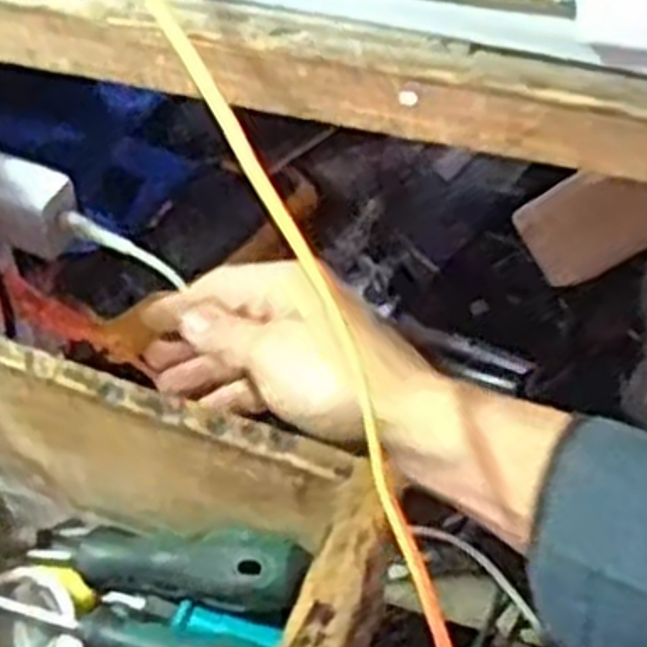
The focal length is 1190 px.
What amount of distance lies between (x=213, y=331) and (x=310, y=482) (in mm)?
121

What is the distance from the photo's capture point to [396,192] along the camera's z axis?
811 millimetres

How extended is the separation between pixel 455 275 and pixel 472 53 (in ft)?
1.224

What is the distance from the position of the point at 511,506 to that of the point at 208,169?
0.441m

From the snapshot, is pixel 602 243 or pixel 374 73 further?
pixel 602 243

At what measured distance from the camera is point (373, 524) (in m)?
0.419

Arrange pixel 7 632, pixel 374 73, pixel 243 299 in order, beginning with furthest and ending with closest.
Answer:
pixel 243 299
pixel 7 632
pixel 374 73

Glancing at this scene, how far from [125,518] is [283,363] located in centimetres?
9.0

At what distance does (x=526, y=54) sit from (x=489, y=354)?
0.302 m

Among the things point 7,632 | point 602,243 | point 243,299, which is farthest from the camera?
point 602,243

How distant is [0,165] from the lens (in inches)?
22.44

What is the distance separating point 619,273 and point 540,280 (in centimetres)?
5.3

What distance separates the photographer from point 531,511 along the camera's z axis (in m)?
0.464

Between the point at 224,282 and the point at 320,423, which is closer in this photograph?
the point at 320,423

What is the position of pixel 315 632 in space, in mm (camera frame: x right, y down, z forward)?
(-3, 96, 389)

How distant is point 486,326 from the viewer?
0.807 m

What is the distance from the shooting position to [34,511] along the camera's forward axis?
0.499 meters

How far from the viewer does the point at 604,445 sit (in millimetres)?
459

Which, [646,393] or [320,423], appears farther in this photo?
[646,393]

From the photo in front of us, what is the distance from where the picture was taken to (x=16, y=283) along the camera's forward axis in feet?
2.126

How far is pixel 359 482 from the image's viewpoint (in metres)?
0.426

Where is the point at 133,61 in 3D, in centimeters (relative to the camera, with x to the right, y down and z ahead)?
(-7.6, -10.5, 46.9)

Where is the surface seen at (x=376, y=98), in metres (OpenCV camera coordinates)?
(0.020, -0.086, 0.449)
